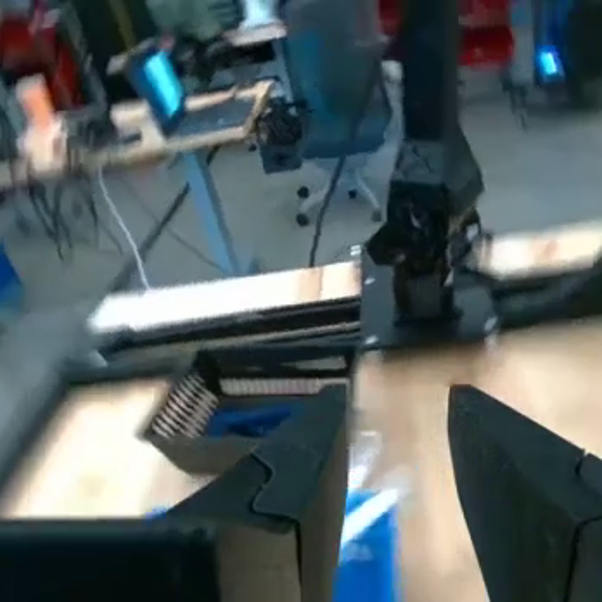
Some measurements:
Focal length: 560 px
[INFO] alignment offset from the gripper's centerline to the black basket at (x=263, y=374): left 9 cm, down 16 cm
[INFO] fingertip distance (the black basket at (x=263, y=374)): 40 cm
